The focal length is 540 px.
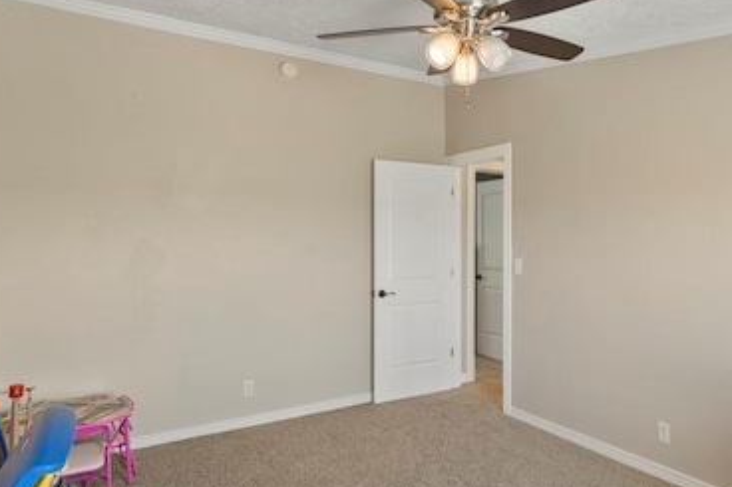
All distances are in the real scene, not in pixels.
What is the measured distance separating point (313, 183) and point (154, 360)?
1613 millimetres

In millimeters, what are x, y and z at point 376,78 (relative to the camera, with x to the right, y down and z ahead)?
(115, -1348, 4448)

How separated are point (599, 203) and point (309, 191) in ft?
6.97

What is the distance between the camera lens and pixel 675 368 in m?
2.99

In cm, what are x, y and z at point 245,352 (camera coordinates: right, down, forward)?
(-82, 77, 405)

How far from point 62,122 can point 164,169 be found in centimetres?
59

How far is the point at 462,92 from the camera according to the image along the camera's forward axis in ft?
15.0

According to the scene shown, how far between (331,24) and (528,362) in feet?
9.00

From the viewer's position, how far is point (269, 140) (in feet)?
13.3

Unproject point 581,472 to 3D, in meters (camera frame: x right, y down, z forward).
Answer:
(1.32, 1.39, 3.15)

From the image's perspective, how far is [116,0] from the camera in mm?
3351

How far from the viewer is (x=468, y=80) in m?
2.47

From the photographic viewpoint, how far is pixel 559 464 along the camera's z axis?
10.7 ft

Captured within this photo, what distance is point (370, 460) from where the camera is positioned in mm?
3442

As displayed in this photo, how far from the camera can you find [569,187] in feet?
11.9

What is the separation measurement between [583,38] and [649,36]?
0.39m

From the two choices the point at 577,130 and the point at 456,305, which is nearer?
the point at 577,130

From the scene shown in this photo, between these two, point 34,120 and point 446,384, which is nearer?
point 34,120

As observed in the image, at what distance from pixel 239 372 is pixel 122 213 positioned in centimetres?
132

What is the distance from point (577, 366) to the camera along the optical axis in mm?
3598

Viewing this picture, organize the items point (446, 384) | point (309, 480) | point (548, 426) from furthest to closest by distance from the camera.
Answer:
1. point (446, 384)
2. point (548, 426)
3. point (309, 480)

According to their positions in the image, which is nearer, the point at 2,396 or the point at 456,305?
the point at 2,396

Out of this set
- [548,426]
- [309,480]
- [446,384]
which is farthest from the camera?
[446,384]
